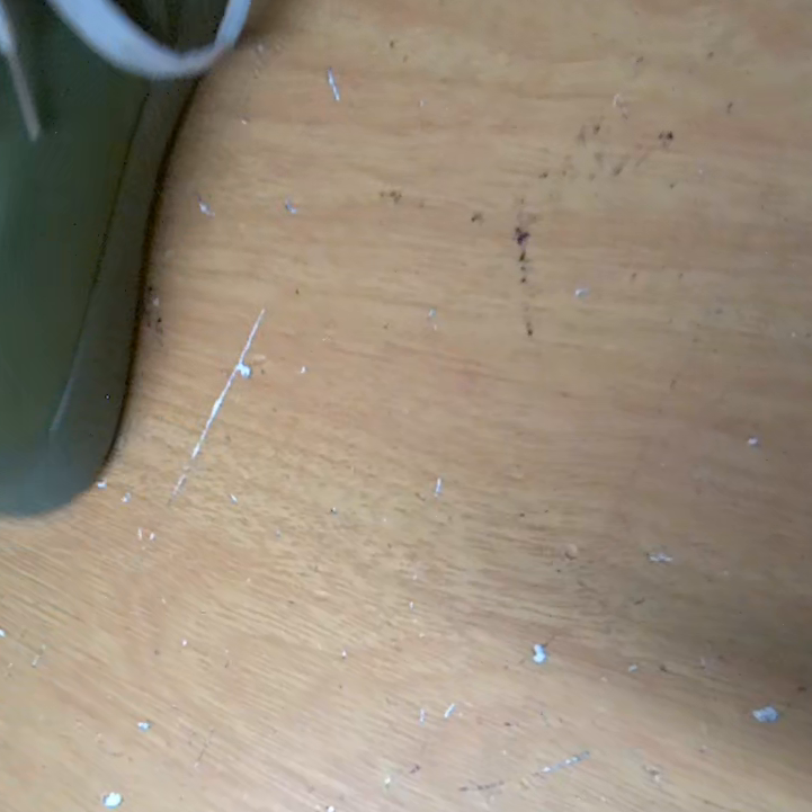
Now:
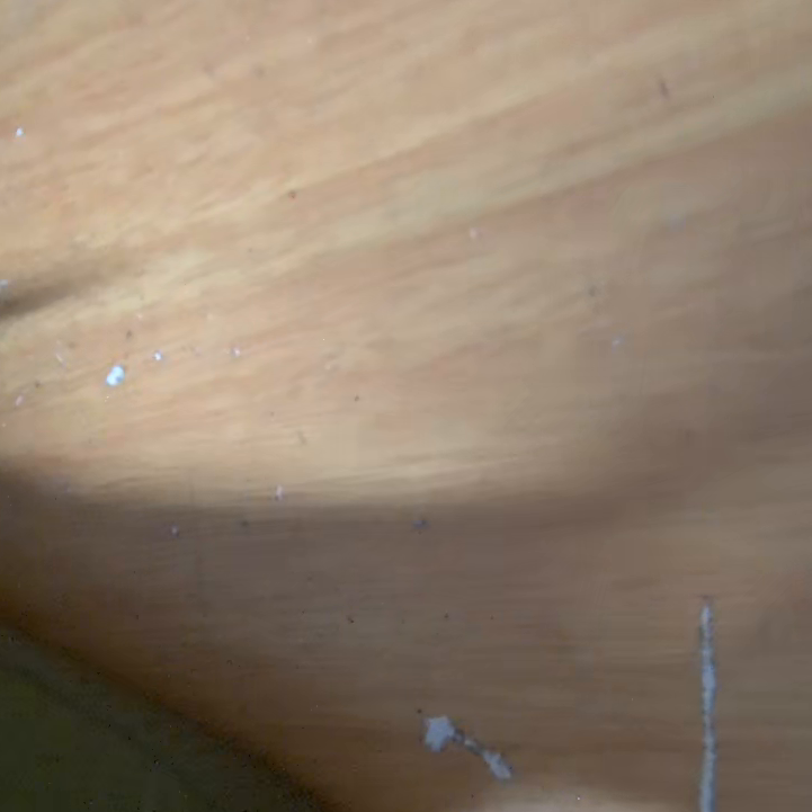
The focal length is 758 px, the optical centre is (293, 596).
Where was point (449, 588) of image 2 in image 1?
out of view
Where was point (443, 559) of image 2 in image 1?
out of view
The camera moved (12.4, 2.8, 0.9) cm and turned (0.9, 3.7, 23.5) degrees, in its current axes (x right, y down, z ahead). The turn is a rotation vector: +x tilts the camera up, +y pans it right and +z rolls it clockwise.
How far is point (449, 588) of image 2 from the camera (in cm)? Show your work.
Same point in image 1: out of view, so can't triangulate
Depth ~ 12.7 cm
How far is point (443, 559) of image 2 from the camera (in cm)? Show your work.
Same point in image 1: out of view, so can't triangulate
Depth ~ 12.7 cm
